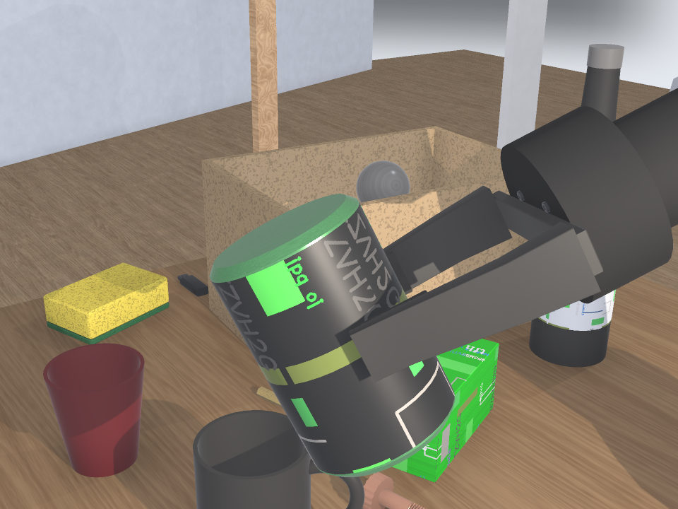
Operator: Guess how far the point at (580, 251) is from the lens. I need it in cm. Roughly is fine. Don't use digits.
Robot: Thirty-two centimetres
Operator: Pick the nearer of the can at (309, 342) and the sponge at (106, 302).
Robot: The can
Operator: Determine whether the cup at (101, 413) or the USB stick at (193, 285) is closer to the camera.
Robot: The cup
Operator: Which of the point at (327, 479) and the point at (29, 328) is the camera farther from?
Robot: The point at (29, 328)
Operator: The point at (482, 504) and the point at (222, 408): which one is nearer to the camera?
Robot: The point at (482, 504)
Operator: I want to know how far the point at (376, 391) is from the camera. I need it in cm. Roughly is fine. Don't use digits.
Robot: Thirty-five centimetres
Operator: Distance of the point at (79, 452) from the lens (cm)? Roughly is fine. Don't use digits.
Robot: Sixty-four centimetres
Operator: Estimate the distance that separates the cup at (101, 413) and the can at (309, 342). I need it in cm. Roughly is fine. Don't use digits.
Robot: Thirty-three centimetres
